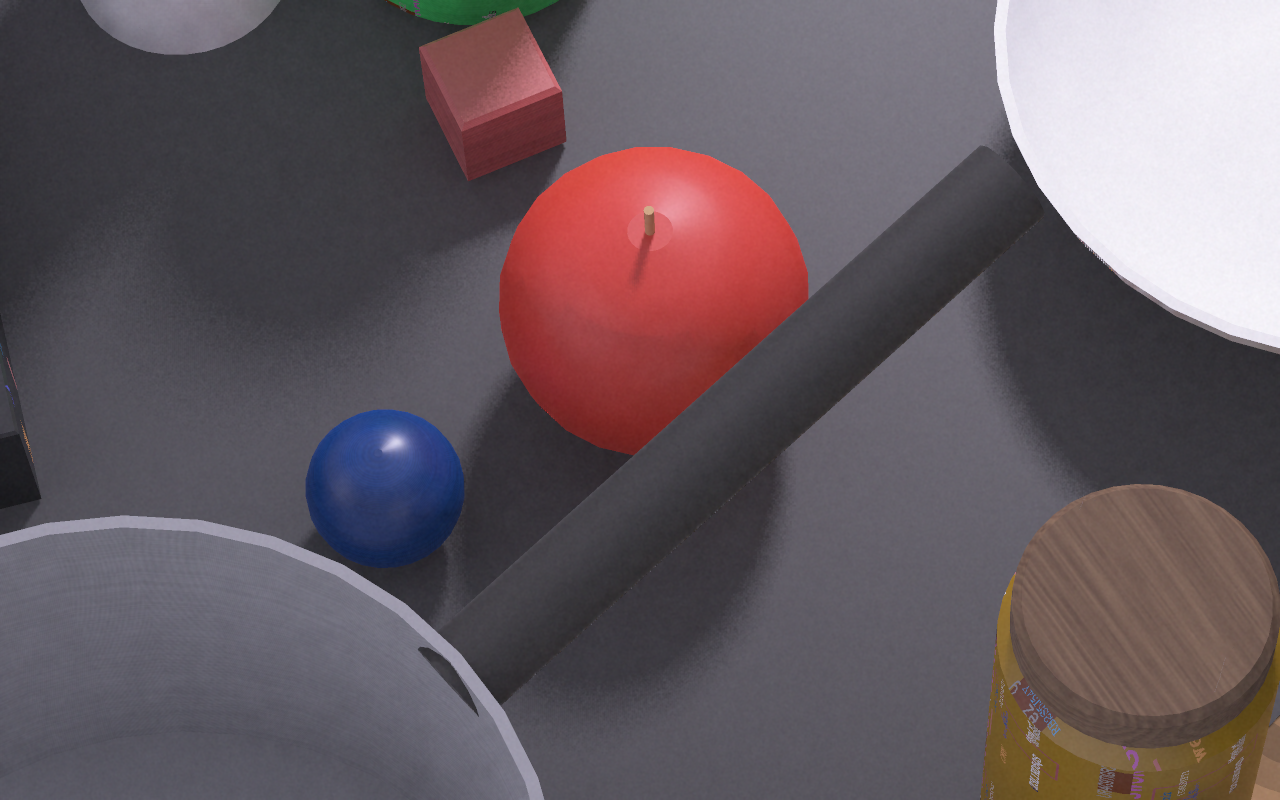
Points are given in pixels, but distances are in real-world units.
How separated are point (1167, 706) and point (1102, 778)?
0.030 m

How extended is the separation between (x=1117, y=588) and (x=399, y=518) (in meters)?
0.212

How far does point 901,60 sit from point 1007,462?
12.3cm

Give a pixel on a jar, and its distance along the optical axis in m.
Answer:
[1134,654], 0.949 m

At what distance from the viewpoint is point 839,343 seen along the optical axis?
99.7cm

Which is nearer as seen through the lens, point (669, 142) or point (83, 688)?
point (83, 688)

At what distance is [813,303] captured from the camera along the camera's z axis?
1.002 m

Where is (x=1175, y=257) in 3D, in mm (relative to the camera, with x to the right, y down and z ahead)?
(138, -37, 1143)

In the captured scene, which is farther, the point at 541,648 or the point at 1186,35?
the point at 1186,35

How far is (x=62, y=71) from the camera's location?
1.194 m

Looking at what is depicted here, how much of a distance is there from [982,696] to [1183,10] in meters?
0.205

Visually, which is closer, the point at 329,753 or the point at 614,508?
the point at 614,508

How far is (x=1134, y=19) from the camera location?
1178 mm

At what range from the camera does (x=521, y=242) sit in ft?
3.610

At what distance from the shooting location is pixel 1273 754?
109.3cm

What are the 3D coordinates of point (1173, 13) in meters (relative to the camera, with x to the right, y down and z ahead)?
(0.142, -0.103, 1.183)

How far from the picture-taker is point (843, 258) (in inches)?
45.67

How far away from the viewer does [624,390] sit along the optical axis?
3.557ft
